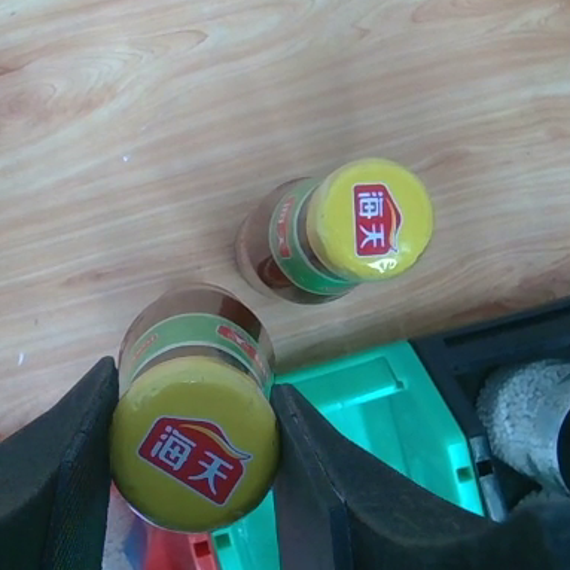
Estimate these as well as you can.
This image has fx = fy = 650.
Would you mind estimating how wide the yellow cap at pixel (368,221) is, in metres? It's about 0.033 m across.
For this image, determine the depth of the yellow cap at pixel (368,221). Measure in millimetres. Somewhere near 169 mm.
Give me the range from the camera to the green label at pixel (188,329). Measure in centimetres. Roughly 14.6 cm.
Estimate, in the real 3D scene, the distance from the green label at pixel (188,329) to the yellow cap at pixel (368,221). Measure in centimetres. I get 5.9 cm.
